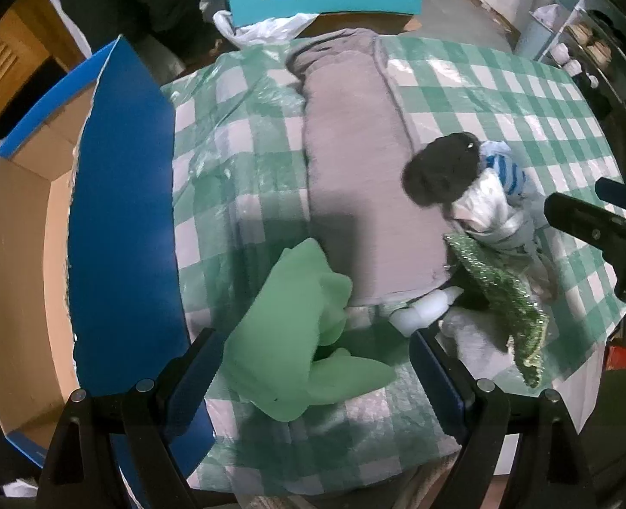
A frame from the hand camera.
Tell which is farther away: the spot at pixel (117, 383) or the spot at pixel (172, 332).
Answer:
The spot at pixel (172, 332).
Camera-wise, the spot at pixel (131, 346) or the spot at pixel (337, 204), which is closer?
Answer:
The spot at pixel (131, 346).
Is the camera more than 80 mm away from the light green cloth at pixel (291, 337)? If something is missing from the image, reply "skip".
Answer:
Yep.
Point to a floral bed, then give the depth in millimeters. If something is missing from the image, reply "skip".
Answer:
skip
